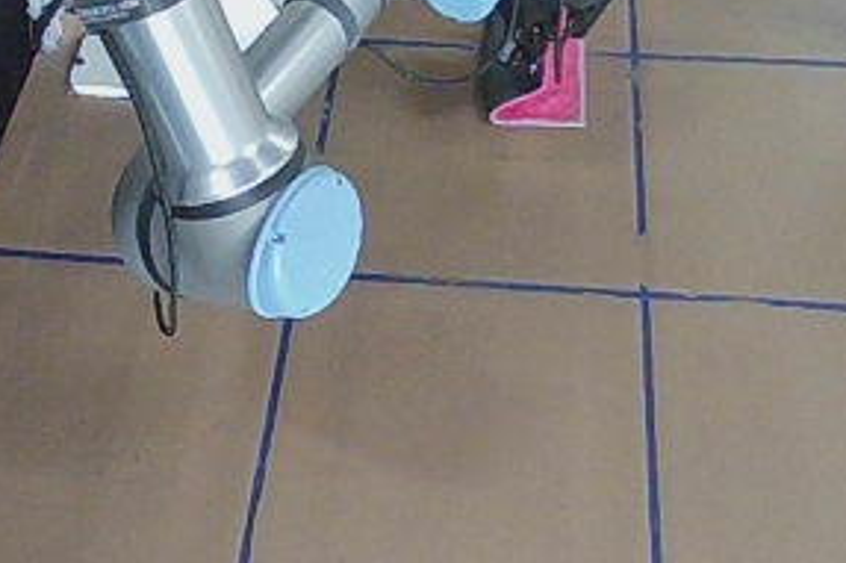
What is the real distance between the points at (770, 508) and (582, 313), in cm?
29.1
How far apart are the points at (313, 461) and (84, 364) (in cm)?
28.4
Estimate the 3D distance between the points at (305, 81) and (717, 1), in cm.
75.9
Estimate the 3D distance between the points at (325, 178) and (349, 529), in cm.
41.1
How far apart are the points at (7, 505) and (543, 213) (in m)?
0.673
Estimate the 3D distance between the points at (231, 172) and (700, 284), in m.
0.649
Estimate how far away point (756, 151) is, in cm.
136.1
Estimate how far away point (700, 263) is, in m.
1.261
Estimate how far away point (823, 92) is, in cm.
142.3
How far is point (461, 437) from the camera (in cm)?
113.0
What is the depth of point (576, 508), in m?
1.086
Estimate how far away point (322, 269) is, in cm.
82.9
